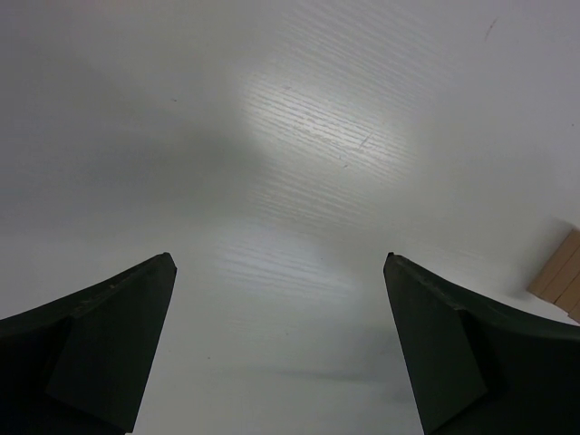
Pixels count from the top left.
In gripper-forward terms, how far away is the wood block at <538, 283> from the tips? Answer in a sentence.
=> Measured along the approach axis, the fingertips are short of the wood block at <538, 283> by 9.4 cm.
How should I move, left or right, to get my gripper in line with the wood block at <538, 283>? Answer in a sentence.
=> Horizontally, the wood block at <538, 283> is offset from the gripper to the right.
